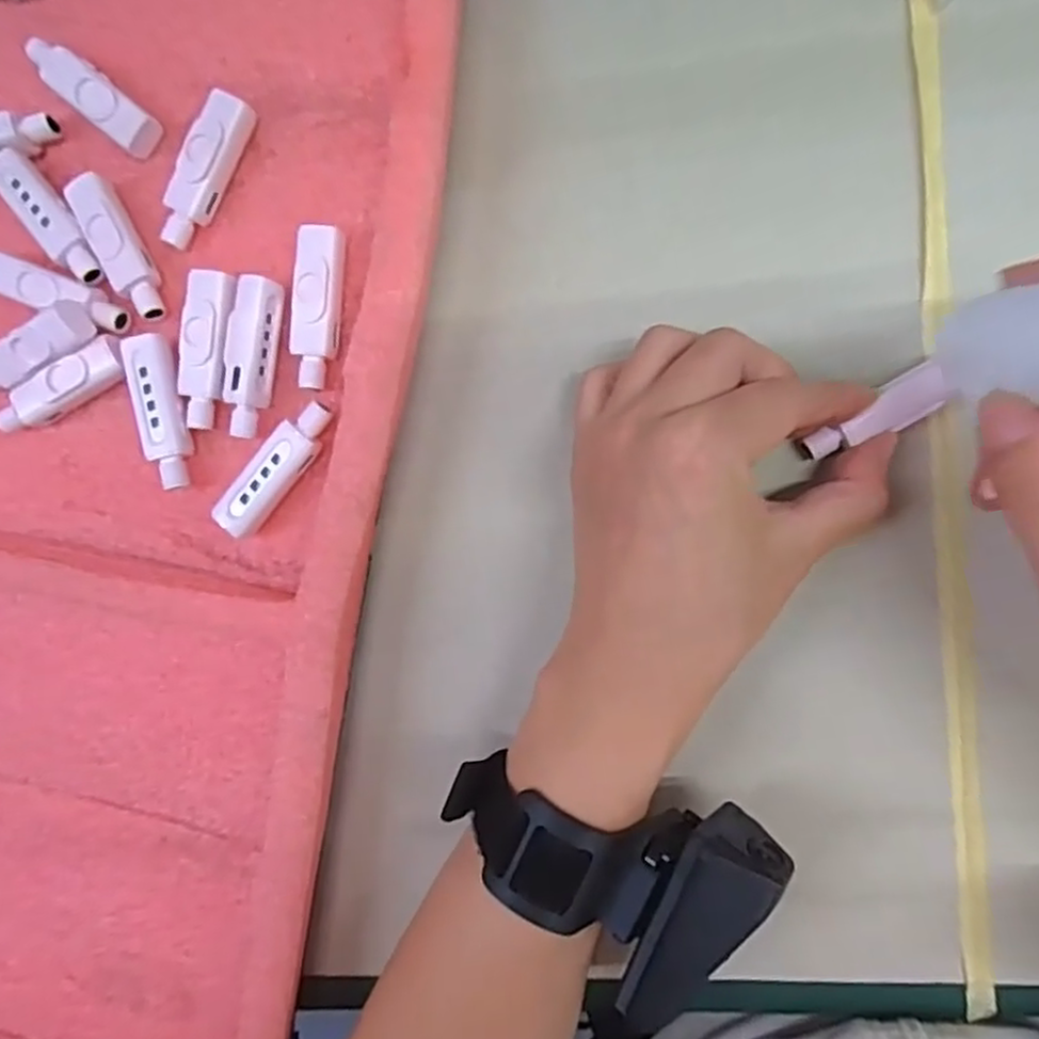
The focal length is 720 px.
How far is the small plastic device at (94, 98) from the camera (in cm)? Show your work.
Edges: (28, 40), (155, 148)
Physical size ~ 6.2 cm
Size in pixels = sqrt((155 - 28)**2 + (148 - 40)**2) = 167 px
Distance = focal length * physical size / size in pixels = 720 * 6.2 / 167 = 26.7 cm
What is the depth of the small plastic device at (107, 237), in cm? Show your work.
Edges: (81, 173), (155, 320)
Physical size ~ 6.1 cm
Size in pixels = sqrt((155 - 81)**2 + (320 - 173)**2) = 165 px
Distance = focal length * physical size / size in pixels = 720 * 6.1 / 165 = 26.6 cm
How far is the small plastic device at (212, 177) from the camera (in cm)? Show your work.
Edges: (236, 96), (169, 245)
Physical size ~ 5.9 cm
Size in pixels = sqrt((236 - 169)**2 + (245 - 96)**2) = 163 px
Distance = focal length * physical size / size in pixels = 720 * 5.9 / 163 = 26.1 cm
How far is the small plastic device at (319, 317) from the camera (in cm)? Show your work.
Edges: (320, 224), (310, 389)
Physical size ~ 5.9 cm
Size in pixels = sqrt((320 - 310)**2 + (389 - 224)**2) = 165 px
Distance = focal length * physical size / size in pixels = 720 * 5.9 / 165 = 25.7 cm
